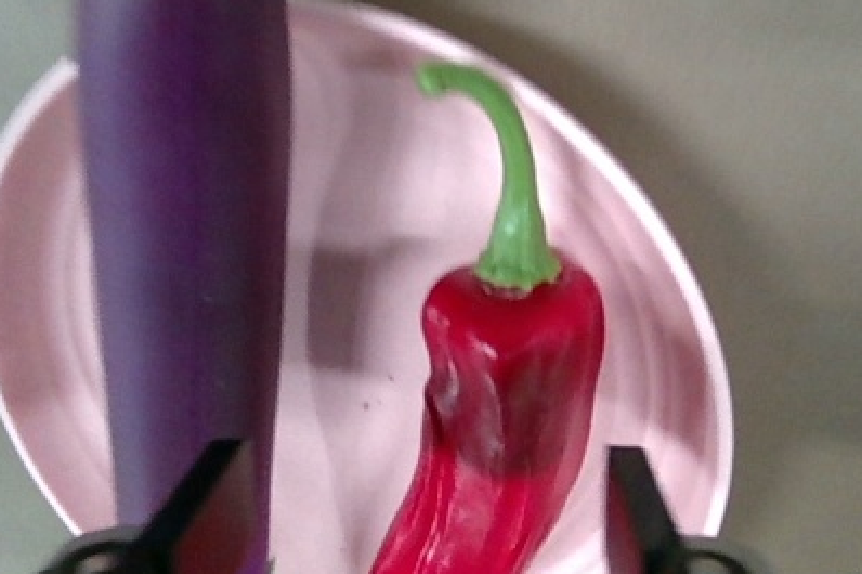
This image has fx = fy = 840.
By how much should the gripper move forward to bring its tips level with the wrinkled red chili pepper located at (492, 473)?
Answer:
0.009m
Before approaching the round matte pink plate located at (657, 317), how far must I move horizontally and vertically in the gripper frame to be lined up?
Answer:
right: 0.048m; up: 0.035m
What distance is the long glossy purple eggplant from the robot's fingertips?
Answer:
0.075m
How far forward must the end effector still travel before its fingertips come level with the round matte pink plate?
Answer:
0.016m
